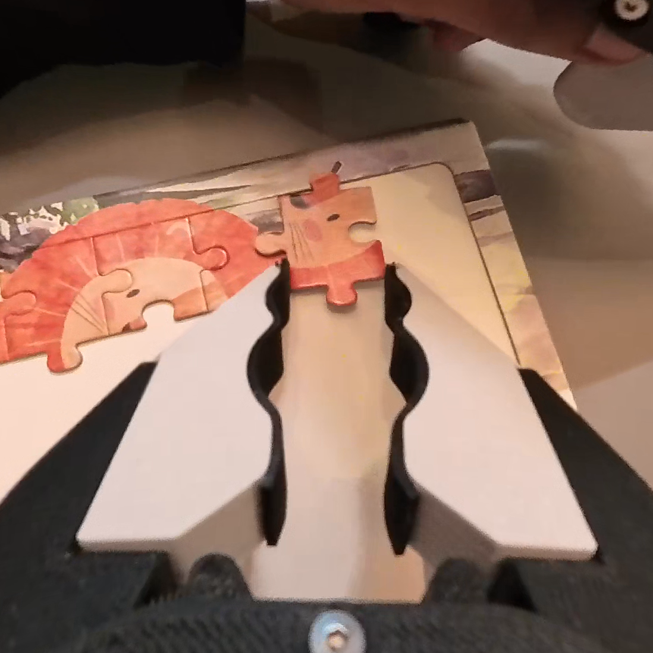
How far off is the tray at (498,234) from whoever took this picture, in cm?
Close to 16.4 cm.
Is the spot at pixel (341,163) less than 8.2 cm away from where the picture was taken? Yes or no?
No.
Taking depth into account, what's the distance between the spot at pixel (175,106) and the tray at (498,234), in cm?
Around 12.4 cm.
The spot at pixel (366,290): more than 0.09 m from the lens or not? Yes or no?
Yes.
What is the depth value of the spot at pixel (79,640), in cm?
Roughly 5.2 cm from the viewpoint.
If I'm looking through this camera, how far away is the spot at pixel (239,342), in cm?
10.0 cm or so.
